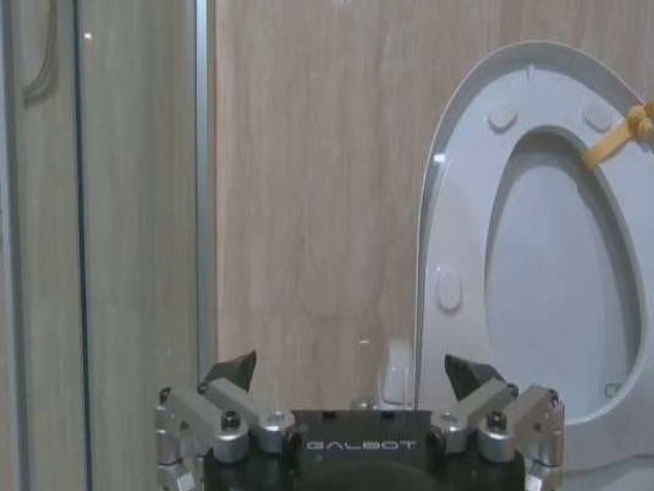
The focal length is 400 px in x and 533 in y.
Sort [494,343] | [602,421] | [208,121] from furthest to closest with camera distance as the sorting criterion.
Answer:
[208,121] → [494,343] → [602,421]

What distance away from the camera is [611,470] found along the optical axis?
446 mm

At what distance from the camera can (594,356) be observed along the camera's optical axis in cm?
51.6

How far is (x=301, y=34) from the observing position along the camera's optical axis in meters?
0.781

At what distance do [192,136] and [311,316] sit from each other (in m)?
0.333

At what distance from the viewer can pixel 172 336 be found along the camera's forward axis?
0.699 m

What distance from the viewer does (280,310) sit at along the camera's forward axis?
0.775 metres

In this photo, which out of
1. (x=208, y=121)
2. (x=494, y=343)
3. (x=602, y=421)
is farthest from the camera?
(x=208, y=121)

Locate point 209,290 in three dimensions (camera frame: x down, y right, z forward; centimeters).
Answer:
(6.4, -22.0, 74.6)

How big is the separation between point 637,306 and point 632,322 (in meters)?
0.017

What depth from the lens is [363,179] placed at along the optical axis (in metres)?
0.769

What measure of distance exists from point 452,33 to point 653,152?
0.388 metres

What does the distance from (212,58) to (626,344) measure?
2.499 feet

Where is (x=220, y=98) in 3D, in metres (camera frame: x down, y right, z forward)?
(-0.217, -0.211, 0.783)

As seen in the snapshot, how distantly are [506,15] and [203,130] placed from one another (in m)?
0.605

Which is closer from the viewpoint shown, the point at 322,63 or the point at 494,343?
the point at 494,343

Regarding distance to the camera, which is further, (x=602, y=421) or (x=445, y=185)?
(x=445, y=185)

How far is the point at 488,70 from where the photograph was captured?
1.834ft

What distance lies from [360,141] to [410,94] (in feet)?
0.390

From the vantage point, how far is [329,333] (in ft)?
2.524

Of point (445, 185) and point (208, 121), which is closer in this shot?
point (445, 185)

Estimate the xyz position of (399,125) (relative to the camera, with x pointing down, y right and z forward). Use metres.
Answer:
(-0.175, 0.139, 0.765)

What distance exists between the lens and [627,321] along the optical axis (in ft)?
1.670
